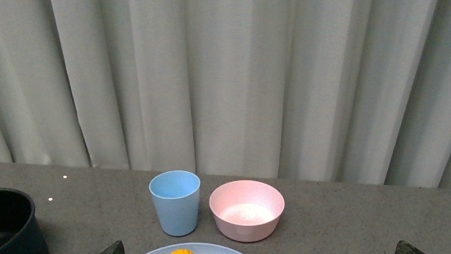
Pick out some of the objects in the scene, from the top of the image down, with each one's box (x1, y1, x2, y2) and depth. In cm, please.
blue cup: [149, 170, 201, 237]; 53.0 cm
pink bowl: [210, 180, 285, 243]; 56.2 cm

